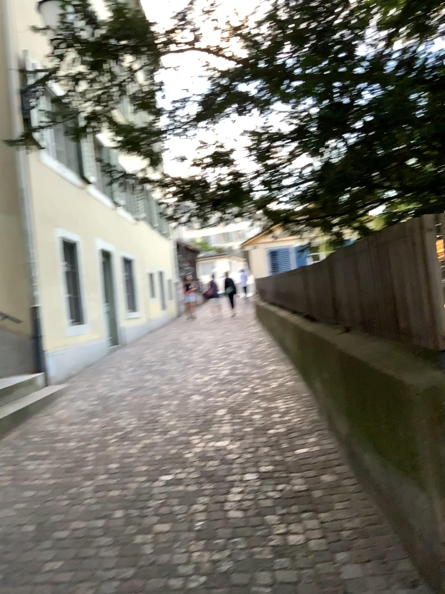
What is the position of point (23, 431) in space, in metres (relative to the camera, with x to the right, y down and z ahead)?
(-1.87, 1.33, 4.69)

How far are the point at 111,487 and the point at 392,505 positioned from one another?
6.34 feet

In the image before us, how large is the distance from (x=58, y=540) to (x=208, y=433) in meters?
1.84

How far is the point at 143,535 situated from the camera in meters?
2.79

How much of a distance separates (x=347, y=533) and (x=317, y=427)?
161cm

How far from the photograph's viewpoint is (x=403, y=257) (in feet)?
8.35

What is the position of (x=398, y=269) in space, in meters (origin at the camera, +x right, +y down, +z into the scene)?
(0.92, -0.11, 2.58)

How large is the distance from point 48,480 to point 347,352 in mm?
2350

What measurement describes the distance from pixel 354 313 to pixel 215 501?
1493 millimetres

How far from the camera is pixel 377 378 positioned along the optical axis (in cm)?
247

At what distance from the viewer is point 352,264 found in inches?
121

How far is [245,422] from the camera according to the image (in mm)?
4676

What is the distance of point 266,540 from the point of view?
265cm

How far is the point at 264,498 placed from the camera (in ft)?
10.3

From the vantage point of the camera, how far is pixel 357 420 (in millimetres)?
2904

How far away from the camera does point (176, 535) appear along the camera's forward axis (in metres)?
2.78

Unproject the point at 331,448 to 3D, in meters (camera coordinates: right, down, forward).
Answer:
(0.83, 1.18, 3.73)
